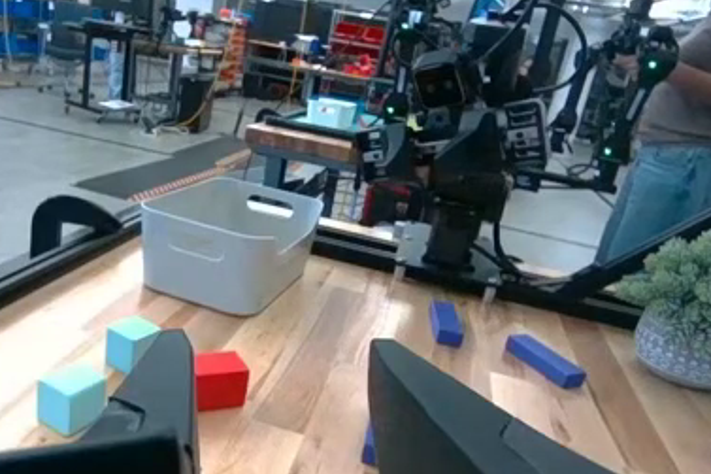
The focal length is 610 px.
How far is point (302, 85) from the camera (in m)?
4.453
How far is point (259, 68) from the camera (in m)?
4.517
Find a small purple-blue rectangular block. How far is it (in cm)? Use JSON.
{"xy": [561, 371], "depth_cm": 54.0}
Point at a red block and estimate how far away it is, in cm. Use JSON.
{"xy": [221, 371], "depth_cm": 41.6}
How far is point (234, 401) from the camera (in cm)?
42.6
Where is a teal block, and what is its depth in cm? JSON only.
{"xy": [132, 333], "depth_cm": 44.3}
